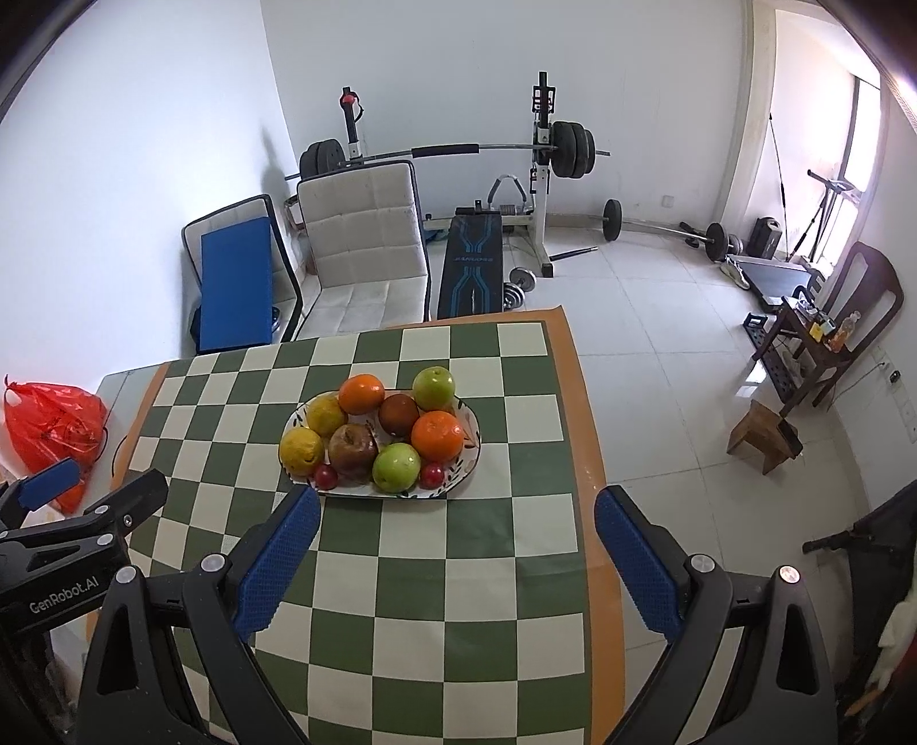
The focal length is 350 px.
narrower than 4cm, the green apple @ x=434, y=386? Return a boolean.
Answer:
false
Tell me how far into the scene the plate sits, measured from the camera. Tell me briefly.
Answer:
Its depth is about 41.7cm.
